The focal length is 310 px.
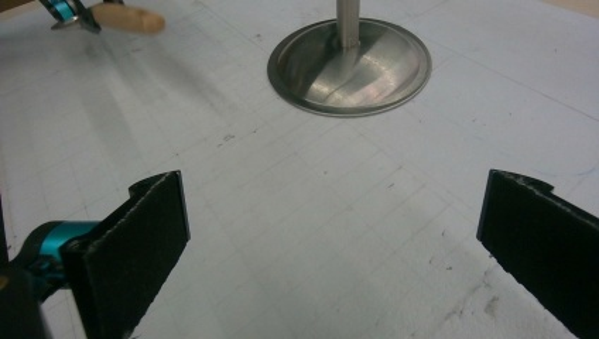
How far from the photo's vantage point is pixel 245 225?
0.20 metres

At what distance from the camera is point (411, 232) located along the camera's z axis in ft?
0.59

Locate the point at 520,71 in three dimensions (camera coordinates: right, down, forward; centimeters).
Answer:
(18.3, -8.1, 25.2)

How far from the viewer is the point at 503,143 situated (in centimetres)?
21.2

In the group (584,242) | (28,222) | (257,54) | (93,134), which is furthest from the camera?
(257,54)

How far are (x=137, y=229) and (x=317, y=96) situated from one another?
0.687 ft

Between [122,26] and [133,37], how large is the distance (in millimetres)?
130

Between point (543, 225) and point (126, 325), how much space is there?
92mm

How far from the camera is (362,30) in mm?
301

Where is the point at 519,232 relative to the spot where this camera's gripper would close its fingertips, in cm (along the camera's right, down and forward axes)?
(4.6, 0.9, -3.6)

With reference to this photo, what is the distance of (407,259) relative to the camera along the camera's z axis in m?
0.17

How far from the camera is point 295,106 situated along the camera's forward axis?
255mm

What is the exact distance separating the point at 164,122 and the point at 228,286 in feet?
0.51

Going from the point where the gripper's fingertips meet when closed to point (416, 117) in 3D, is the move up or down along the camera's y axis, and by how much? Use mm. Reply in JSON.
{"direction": "up", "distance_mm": 46}

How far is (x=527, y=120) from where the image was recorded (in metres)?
0.22

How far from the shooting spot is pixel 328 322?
0.16m

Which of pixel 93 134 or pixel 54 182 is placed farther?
pixel 93 134

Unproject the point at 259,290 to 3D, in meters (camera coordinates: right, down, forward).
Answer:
(-0.022, 0.067, 0.170)

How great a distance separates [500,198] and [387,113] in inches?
6.58

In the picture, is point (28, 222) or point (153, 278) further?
point (28, 222)

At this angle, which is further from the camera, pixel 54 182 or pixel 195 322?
pixel 54 182

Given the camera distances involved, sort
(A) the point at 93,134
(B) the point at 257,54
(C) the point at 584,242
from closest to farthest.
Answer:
(C) the point at 584,242, (A) the point at 93,134, (B) the point at 257,54

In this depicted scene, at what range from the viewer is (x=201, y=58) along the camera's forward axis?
1.026 feet

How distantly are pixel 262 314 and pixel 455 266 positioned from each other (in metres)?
0.11

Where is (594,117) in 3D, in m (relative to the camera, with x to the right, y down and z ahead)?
(0.208, -0.036, 0.216)

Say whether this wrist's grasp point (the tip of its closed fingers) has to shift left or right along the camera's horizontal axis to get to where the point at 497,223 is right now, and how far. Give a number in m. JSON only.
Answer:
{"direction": "right", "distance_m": 0.045}

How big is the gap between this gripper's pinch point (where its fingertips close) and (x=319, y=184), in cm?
9.5
